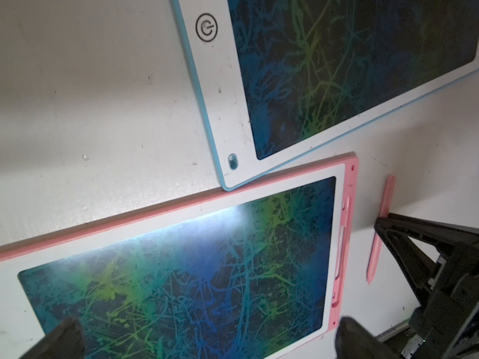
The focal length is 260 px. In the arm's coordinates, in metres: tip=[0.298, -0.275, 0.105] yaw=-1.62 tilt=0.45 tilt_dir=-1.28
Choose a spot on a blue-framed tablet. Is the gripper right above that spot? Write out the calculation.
Blue-framed tablet: pixel (201, 85)
Spot straight below the gripper: (153, 223)
Error right in the picture ≈ 0.034 m
Error up in the picture ≈ 0.081 m
Picture right, in the arm's axes = (cos(yaw), sin(yaw)) = (cos(-1.62), sin(-1.62)) = (-0.049, -0.999)
Picture up, in the arm's axes = (-sin(yaw), cos(yaw)) = (0.999, -0.049)
Move = error right × picture right + error up × picture up = 0.034 × (-0.049, -0.999) + 0.081 × (0.999, -0.049) = (0.079, -0.038) m
New position = tip + move = (0.298, -0.275) + (0.079, -0.038) = (0.377, -0.313) m
Length of the move = √(0.079² + (-0.038)²) = 0.088 m
Lined up (within 0.02 m)? 0.088 ≥ 0.02, so no
